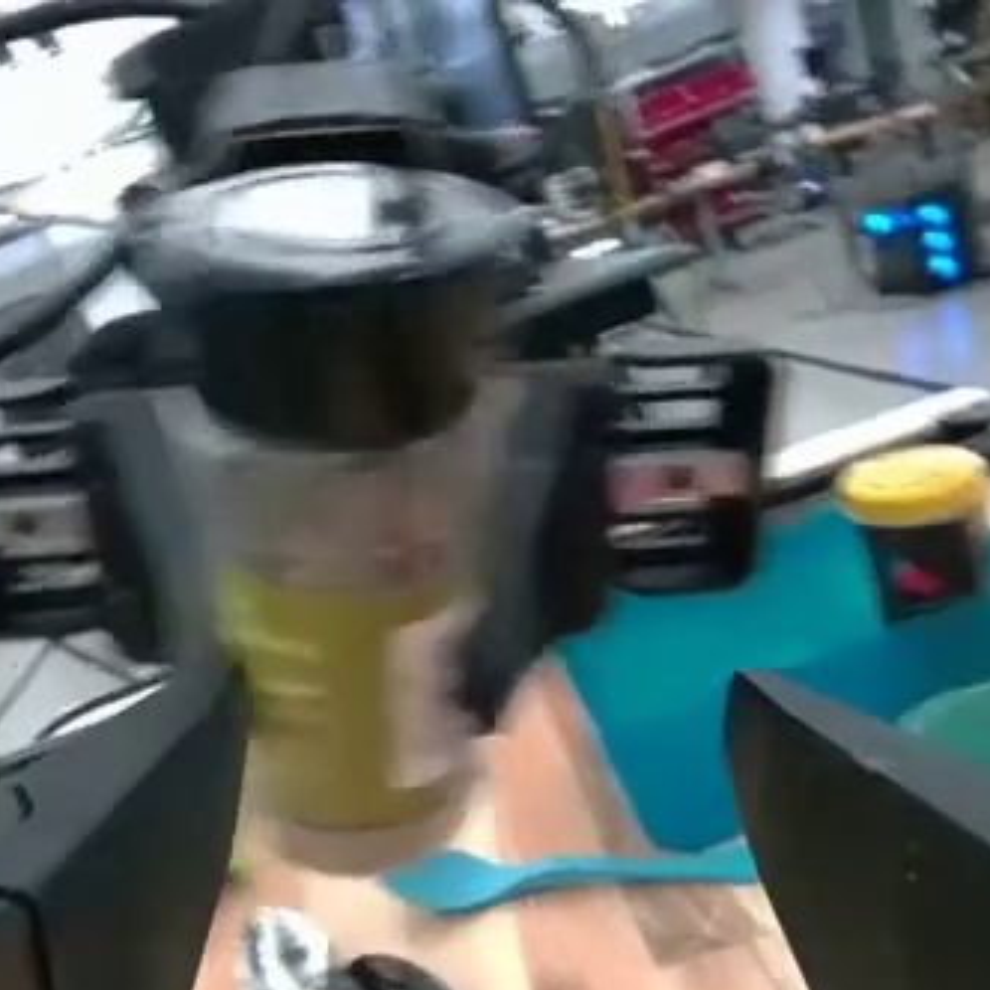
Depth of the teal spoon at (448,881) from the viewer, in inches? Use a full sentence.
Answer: The camera sees the teal spoon at (448,881) at a depth of 15.9 in.
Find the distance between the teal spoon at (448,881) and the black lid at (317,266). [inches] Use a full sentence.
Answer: In the real scene, the teal spoon at (448,881) and the black lid at (317,266) are separated by 13.7 in, point to point.
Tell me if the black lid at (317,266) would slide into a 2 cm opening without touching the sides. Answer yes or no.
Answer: No
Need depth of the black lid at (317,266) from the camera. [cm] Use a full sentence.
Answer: From the viewpoint of this photo, the black lid at (317,266) is 10.4 cm away.
